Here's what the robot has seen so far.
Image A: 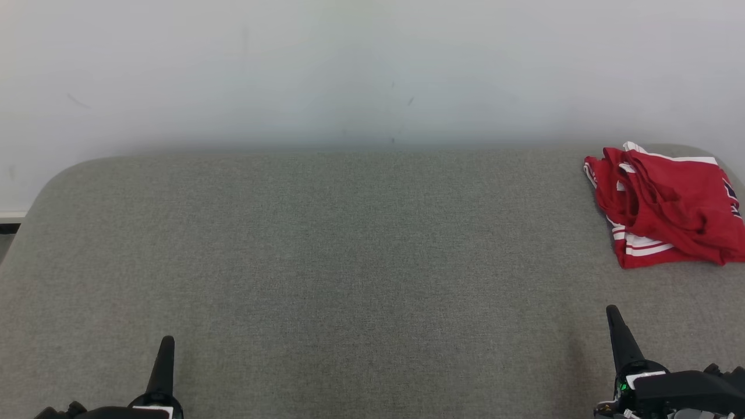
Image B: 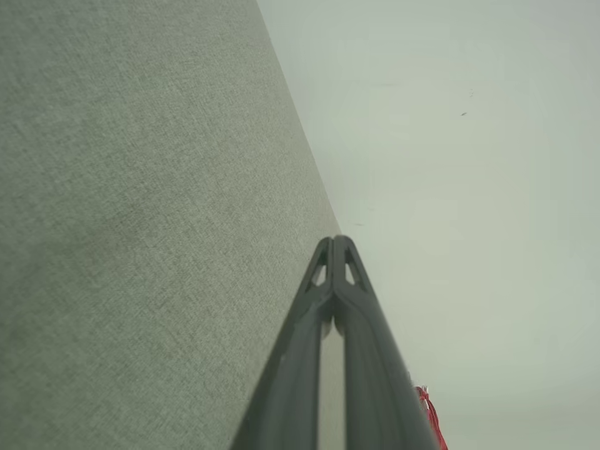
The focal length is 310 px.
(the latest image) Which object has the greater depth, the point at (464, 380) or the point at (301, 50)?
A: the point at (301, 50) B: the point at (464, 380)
B: the point at (464, 380)
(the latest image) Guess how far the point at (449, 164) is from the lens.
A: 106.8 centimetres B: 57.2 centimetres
B: 57.2 centimetres
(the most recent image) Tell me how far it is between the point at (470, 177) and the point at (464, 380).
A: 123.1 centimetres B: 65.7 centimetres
B: 65.7 centimetres
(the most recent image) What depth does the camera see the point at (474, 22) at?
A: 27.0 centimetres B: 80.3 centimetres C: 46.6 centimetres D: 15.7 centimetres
C: 46.6 centimetres
